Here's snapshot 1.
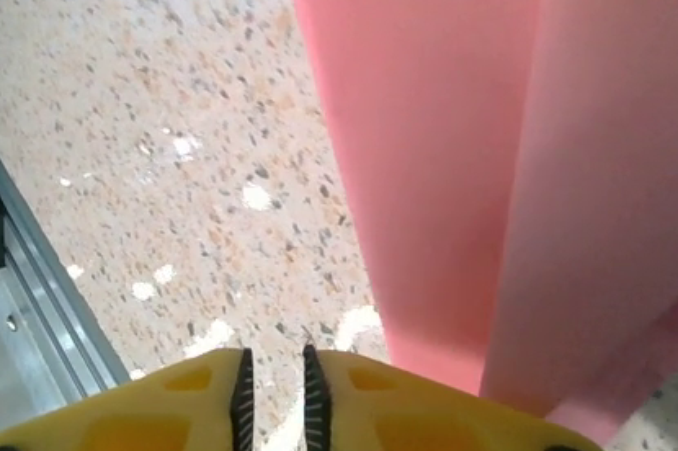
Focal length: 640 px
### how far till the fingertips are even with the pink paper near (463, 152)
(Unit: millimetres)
Around 24 millimetres

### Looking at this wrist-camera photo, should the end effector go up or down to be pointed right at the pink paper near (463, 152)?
Up

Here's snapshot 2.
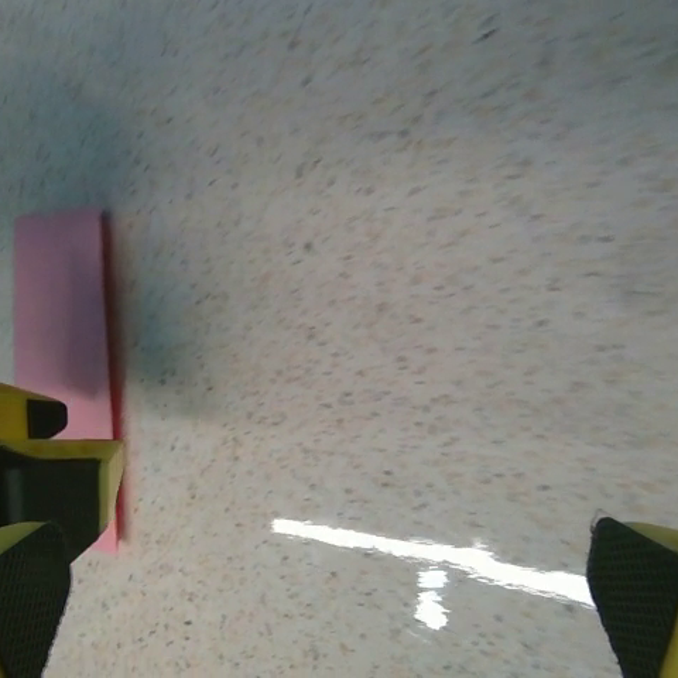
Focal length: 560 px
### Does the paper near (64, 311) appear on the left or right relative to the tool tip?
Left

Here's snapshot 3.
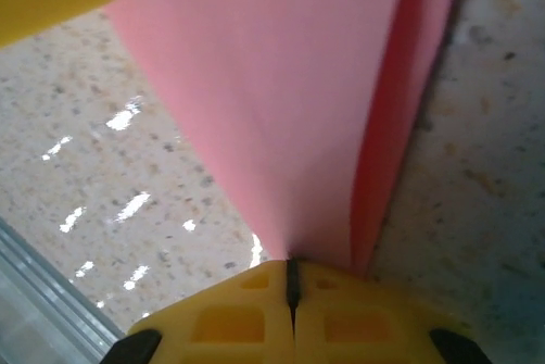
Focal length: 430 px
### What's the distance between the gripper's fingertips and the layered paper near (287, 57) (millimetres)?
Around 52 millimetres

